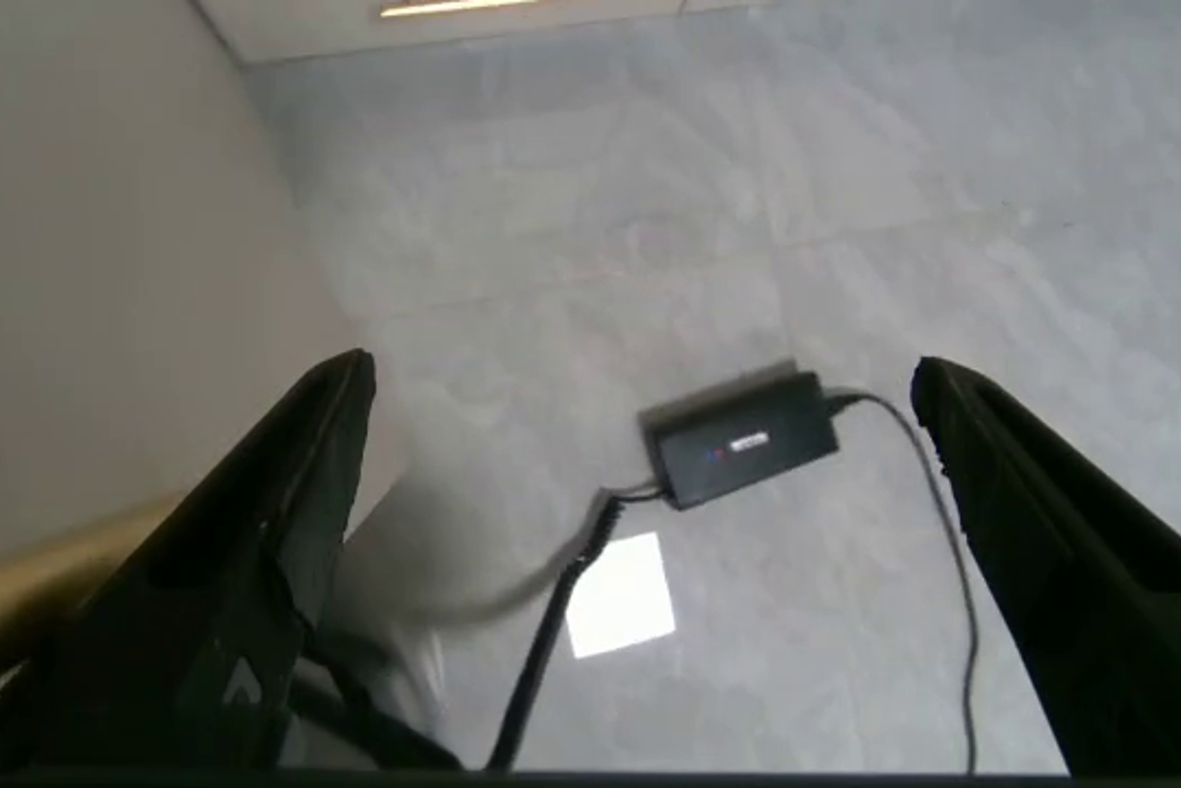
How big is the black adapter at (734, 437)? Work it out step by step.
Physical size ≈ 20.3 cm
Edges: (655, 464), (825, 408)
Size in pixels = sqrt((825 - 655)^2 + (464 - 408)^2) = 179 px
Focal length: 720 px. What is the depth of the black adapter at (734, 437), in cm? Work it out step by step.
Distance = focal length * physical size / size in pixels = 720 * 20.3 / 179 = 81.7 cm
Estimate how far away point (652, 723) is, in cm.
81.9
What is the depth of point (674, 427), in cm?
77.2
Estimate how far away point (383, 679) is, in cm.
77.3
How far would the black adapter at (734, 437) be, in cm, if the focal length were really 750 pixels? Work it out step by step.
Distance = focal length * physical size / size in pixels = 750 * 20.3 / 179 = 85.1 cm
